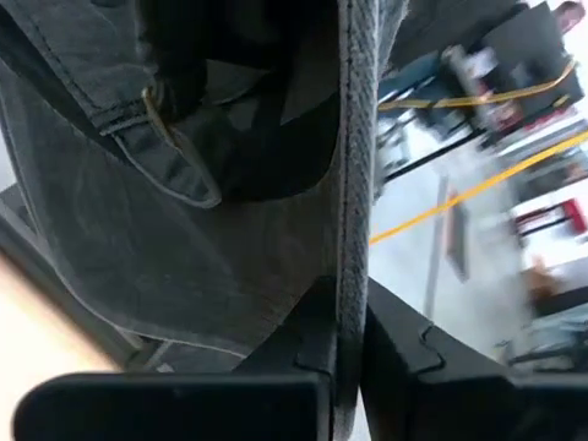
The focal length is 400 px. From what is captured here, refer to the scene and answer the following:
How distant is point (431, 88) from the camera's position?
7.745 feet

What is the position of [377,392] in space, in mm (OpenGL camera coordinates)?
(16, -33, -75)

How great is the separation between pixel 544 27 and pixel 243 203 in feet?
8.10

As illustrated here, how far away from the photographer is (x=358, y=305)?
7.6cm

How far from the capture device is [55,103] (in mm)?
153

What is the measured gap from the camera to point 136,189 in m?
0.17

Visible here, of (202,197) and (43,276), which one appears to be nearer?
(202,197)

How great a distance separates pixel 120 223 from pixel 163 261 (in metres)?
0.03

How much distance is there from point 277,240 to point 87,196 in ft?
0.28

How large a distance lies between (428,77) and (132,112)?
2.51 metres

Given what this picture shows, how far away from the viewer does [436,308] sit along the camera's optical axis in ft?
9.56

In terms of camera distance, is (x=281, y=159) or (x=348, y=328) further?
(x=281, y=159)

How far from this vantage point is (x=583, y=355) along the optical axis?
3492mm

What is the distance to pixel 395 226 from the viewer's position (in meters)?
2.83

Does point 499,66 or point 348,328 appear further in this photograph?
point 499,66

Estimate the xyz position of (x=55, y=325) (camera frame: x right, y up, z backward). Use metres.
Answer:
(-0.210, -0.093, -0.349)

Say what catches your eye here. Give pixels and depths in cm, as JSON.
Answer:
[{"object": "hat", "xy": [352, 250], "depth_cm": 7.4}]

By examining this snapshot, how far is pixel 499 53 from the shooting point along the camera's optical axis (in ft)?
6.95
